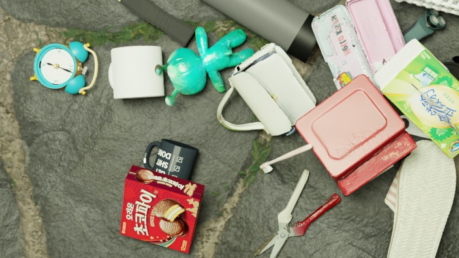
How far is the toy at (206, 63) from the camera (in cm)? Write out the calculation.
Opposite edges: (165, 103), (241, 29)
Real size across the view ≈ 19.5 cm
Apparent size = √((241 - 165)² + (103 - 29)²) = 106 px
Focal length ≈ 600 px
Distance = focal length · real size / apparent size = 600 · 19.5 / 106 = 110.4 cm
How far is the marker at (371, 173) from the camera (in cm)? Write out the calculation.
Opposite edges: (343, 194), (414, 144)
Real size across the view ≈ 16.2 cm
Apparent size = √((414 - 343)² + (194 - 144)²) = 87 px
Distance = focal length · real size / apparent size = 600 · 16.2 / 87 = 111.7 cm
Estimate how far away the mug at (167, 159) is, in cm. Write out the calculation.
Opposite edges: (145, 151), (194, 165)
Real size across the view ≈ 9.6 cm
Apparent size = √((194 - 145)² + (165 - 151)²) = 51 px
Distance = focal length · real size / apparent size = 600 · 9.6 / 51 = 112.9 cm
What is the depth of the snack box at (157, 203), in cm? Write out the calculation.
Opposite edges: (123, 196), (198, 217)
Real size across the view ≈ 14.1 cm
Apparent size = √((198 - 123)² + (217 - 196)²) = 78 px
Distance = focal length · real size / apparent size = 600 · 14.1 / 78 = 108.5 cm
